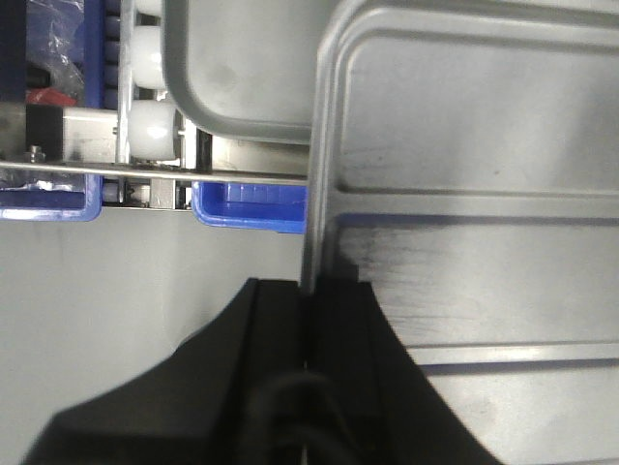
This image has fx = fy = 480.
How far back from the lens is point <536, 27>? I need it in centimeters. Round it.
13 centimeters
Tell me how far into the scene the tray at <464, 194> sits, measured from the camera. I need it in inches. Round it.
5 inches
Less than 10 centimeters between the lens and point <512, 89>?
No
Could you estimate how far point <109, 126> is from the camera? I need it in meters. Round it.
0.28 meters
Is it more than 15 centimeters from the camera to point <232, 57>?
Yes
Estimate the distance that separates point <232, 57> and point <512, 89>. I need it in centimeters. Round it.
16 centimeters
